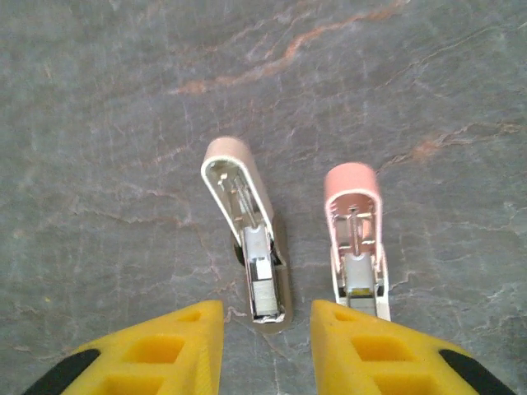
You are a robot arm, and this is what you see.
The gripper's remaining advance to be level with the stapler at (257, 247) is eight centimetres.
